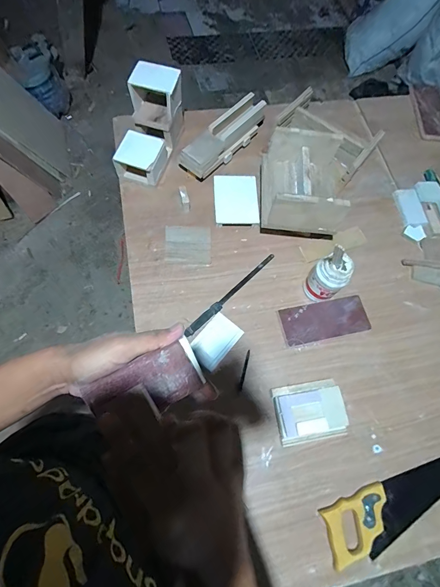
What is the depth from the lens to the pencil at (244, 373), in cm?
72.0
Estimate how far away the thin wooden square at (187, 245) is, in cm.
80.8
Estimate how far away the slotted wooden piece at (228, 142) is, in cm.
89.4
